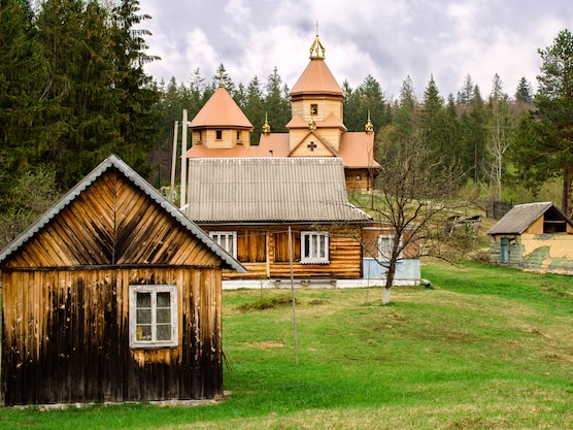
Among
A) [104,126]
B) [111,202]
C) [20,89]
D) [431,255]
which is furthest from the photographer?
[104,126]

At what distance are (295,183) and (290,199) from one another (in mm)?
1228

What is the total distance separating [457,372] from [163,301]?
25.1 feet

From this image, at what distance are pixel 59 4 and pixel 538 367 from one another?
122 feet

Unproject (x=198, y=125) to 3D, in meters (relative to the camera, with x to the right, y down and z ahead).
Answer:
(-7.21, -7.34, 62.22)

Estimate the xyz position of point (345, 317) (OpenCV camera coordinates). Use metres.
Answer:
(2.02, 3.47, 25.81)

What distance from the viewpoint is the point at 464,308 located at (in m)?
28.5

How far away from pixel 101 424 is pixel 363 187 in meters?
50.1

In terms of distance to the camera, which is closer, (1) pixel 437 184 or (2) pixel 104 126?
(1) pixel 437 184

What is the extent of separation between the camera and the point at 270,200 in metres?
34.7

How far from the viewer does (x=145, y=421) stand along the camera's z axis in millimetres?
14311

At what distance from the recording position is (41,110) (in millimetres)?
37663

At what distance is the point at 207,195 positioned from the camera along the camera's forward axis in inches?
1378

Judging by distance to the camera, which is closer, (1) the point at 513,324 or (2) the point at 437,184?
(1) the point at 513,324

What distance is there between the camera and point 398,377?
1803 centimetres

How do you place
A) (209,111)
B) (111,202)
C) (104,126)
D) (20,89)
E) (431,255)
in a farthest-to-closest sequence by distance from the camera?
(209,111), (104,126), (20,89), (431,255), (111,202)

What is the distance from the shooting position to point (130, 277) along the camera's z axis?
15816 mm

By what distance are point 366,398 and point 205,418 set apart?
11.4 ft

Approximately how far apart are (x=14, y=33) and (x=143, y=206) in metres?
24.3

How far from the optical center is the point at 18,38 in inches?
1428

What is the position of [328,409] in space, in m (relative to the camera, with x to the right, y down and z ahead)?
(0.80, 3.75, 14.62)

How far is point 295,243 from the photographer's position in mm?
34185
